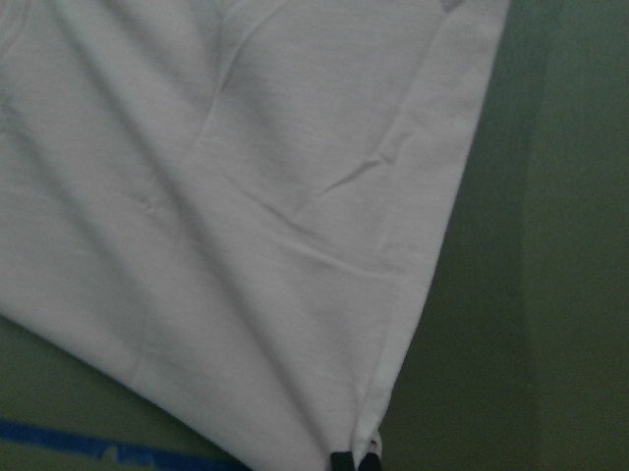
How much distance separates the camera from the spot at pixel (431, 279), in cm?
About 18 centimeters.

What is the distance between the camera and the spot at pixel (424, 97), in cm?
Around 19 centimeters.

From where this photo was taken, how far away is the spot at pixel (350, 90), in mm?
Around 193 millimeters.

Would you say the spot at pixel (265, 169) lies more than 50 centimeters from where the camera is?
No

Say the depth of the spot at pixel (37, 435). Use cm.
22 centimeters from the camera.

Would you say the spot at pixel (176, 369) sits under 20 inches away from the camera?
Yes

